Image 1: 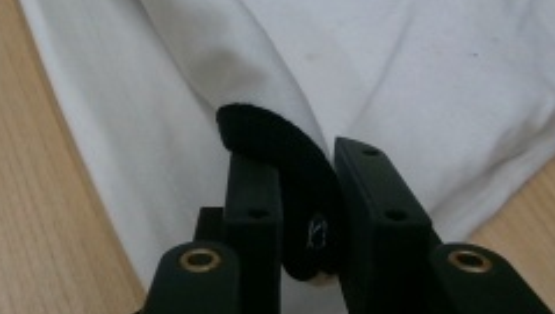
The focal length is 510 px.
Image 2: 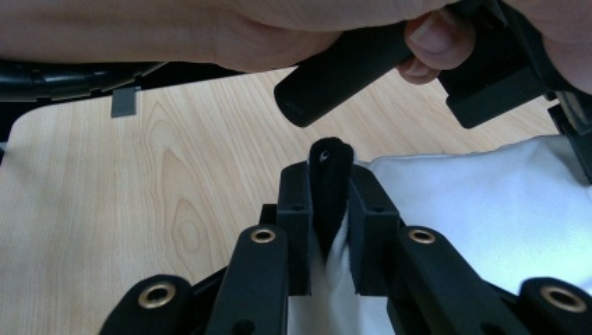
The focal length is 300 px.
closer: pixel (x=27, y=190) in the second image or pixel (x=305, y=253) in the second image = Pixel (x=305, y=253) in the second image.
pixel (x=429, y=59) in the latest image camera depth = 0.102 m.
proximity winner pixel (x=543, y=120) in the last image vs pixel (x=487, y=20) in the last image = Pixel (x=487, y=20) in the last image.
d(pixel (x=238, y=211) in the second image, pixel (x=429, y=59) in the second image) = 0.163 m.
